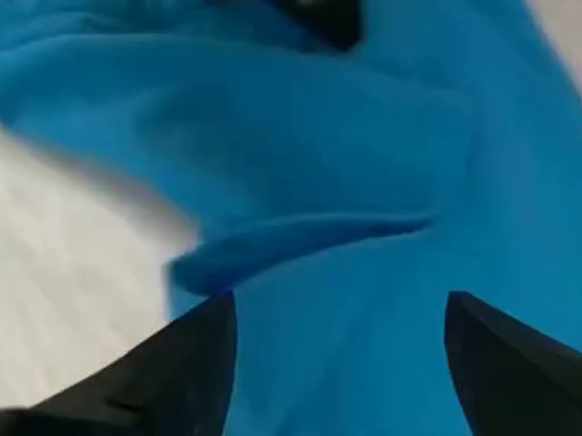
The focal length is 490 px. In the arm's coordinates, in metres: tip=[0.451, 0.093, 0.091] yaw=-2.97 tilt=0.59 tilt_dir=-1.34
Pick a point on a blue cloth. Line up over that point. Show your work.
Blue cloth: pixel (387, 176)
Going straight down, the gripper lands at: (329, 329)
Offset right in the image ~ 0.025 m
Offset up in the image ~ 0.063 m
Image right, in the arm's axes = (cos(yaw), sin(yaw)) = (cos(-2.97), sin(-2.97)) = (-0.985, -0.171)
Image up, in the arm's axes = (-sin(yaw), cos(yaw)) = (0.171, -0.985)
Move = offset right * image right + offset up * image up = 0.025 * (-0.985, -0.171) + 0.063 * (0.171, -0.985) = (-0.014, -0.066) m
New position = tip + move = (0.451, 0.093) + (-0.014, -0.066) = (0.437, 0.027) m
Distance to move = sqrt((-0.014)**2 + (-0.066)**2) = 0.067 m
Lined up to begin with (within 0.02 m)? 0.067 >= 0.02, so no
